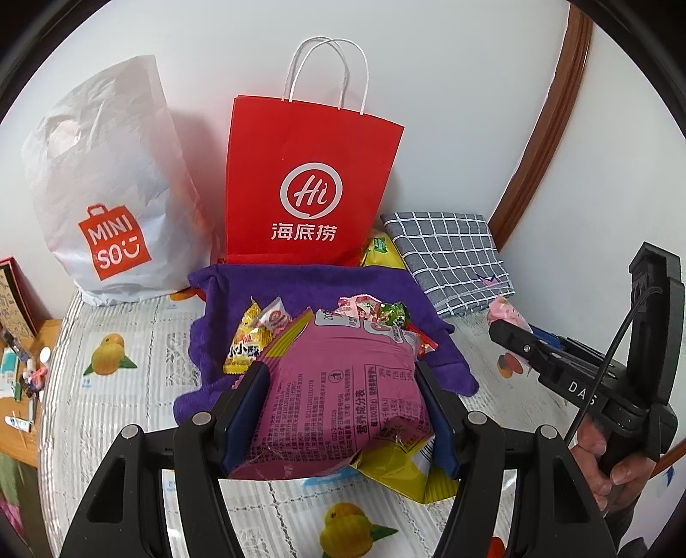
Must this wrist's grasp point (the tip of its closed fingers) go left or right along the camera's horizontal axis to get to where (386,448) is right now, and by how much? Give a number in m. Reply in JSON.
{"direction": "right", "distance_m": 0.018}

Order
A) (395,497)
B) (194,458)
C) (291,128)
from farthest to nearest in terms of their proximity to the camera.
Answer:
(291,128), (395,497), (194,458)

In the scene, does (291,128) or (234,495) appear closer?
(234,495)

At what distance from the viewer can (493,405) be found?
0.329m

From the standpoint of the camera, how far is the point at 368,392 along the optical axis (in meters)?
0.091

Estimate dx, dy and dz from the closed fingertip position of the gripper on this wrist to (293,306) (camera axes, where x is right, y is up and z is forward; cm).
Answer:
(-6.6, 2.3, 25.1)

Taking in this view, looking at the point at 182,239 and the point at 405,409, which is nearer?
the point at 405,409

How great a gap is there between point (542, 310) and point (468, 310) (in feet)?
1.098

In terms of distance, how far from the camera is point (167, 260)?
0.949ft

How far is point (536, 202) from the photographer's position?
53.6 cm

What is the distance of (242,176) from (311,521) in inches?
15.18

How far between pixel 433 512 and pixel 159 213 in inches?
17.90

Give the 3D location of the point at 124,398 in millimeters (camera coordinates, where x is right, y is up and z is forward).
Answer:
(-244, -115, 210)

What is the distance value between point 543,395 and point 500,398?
0.132 metres

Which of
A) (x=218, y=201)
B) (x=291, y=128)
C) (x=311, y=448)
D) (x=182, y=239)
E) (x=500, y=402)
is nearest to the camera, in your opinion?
(x=311, y=448)

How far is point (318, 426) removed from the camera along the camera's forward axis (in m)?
0.080

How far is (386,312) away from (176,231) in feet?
0.975

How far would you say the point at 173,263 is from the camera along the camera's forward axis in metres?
0.300

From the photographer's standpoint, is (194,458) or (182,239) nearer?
(194,458)

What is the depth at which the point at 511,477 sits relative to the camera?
0.237m

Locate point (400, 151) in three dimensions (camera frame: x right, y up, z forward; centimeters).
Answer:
(11.8, 27.7, 43.4)

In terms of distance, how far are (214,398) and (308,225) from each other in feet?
0.857

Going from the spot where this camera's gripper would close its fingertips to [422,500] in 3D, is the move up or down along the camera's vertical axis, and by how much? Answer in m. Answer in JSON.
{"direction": "down", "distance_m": 0.041}

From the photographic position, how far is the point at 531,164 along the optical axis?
0.488 meters

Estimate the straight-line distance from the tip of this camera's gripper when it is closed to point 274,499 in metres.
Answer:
0.180

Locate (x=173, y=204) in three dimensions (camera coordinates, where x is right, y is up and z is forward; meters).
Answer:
(-0.193, 0.110, 0.251)

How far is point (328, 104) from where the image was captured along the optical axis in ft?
1.091
